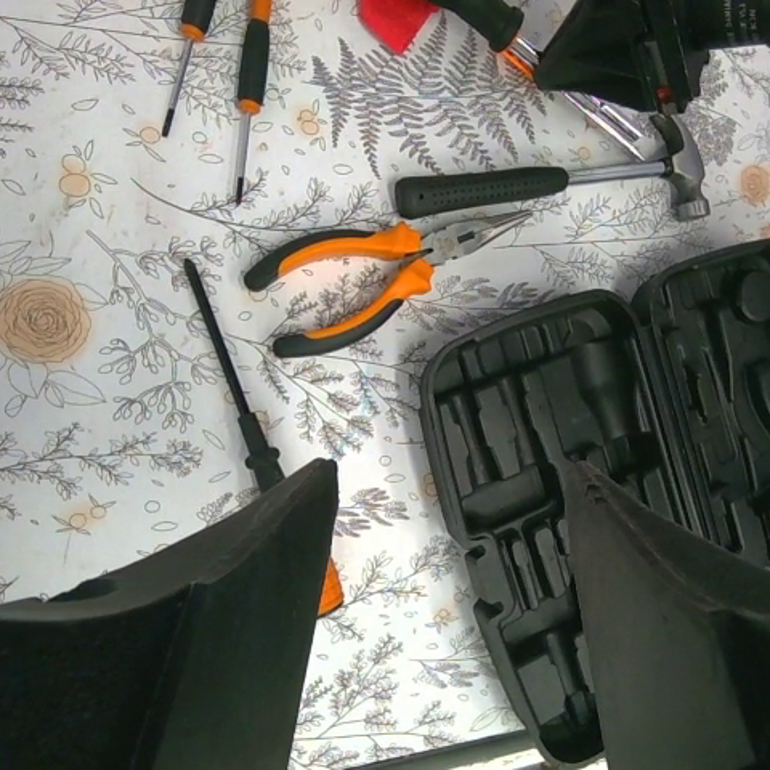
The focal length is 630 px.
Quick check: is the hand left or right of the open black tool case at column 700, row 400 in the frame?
left
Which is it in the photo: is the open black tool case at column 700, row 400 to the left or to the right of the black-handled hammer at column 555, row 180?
right
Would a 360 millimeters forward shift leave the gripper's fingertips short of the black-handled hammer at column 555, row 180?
nope
